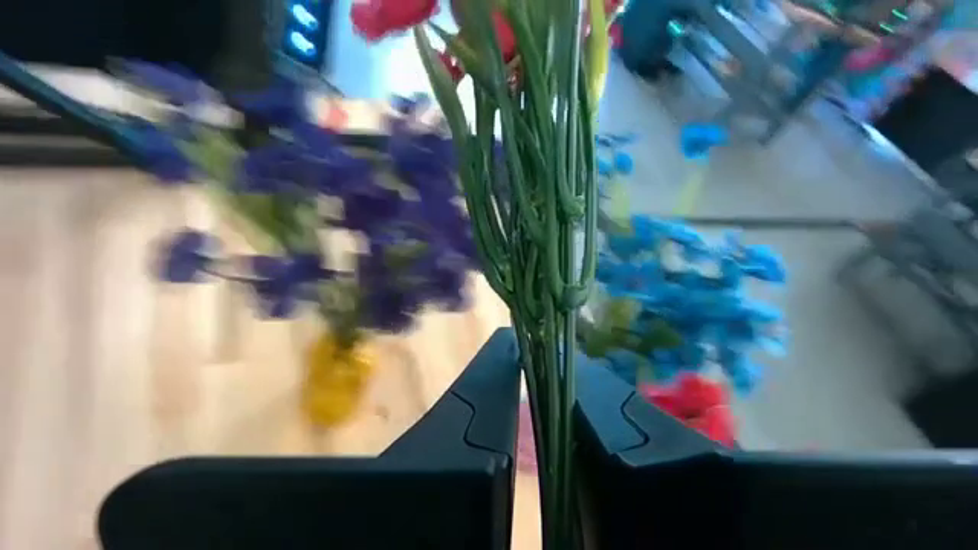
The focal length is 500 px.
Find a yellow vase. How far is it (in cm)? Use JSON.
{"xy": [338, 367], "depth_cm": 44.3}
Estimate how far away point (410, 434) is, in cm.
6.4
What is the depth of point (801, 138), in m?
3.84
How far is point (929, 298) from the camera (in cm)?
240.7
